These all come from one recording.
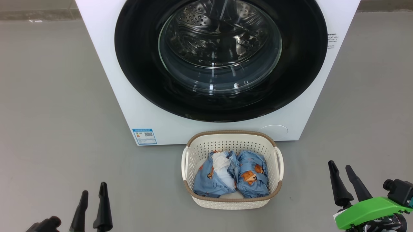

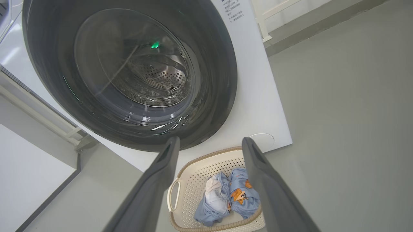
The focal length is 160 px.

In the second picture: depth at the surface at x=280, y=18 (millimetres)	1156
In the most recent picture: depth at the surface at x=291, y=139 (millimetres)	540
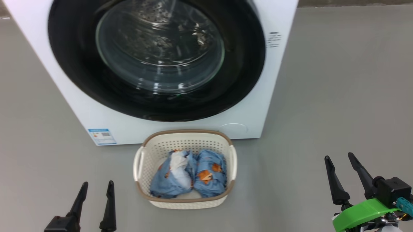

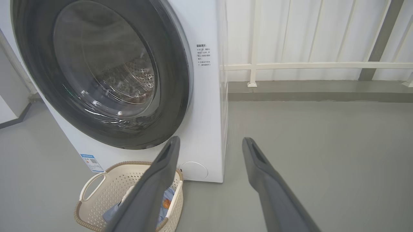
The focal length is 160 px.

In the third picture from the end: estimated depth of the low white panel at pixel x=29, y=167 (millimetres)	1238
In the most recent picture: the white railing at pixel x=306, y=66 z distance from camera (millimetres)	1122
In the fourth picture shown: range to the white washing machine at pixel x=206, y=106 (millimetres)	429
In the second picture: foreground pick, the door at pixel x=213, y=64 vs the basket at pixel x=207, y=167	door
